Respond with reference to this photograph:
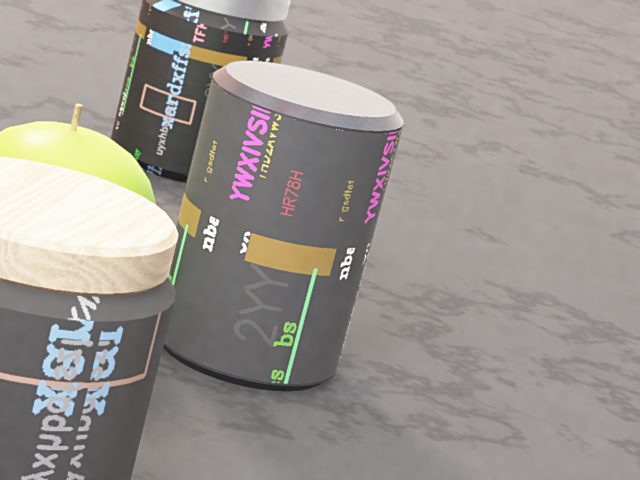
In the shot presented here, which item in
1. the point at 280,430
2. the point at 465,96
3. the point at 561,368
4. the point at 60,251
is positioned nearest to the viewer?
the point at 60,251

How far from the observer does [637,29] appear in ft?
6.335

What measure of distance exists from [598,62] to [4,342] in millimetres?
1181

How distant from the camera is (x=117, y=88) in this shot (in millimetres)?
1184

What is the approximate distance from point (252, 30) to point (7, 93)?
170mm

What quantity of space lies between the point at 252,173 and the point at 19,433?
20.1 centimetres

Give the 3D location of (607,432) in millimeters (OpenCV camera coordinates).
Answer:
(115, 77, 832)

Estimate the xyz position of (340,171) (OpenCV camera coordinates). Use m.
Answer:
(0.007, -0.025, 0.754)

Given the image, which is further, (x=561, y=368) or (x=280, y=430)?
(x=561, y=368)

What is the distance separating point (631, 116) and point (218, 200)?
0.789 meters

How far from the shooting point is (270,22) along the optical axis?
1018 millimetres

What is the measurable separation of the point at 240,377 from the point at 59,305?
0.684ft

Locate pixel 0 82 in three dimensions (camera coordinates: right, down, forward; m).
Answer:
(-0.174, -0.086, 1.129)

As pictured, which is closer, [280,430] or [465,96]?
[280,430]

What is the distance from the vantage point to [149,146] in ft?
3.348

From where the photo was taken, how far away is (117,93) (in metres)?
1.173

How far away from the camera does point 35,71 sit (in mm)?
1174

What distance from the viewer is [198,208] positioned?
0.771 metres

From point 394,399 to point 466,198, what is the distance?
1.155 feet

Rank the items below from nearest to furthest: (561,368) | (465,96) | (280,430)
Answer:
1. (280,430)
2. (561,368)
3. (465,96)

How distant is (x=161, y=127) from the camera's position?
3.334ft

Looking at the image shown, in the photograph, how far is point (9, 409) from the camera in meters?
0.576
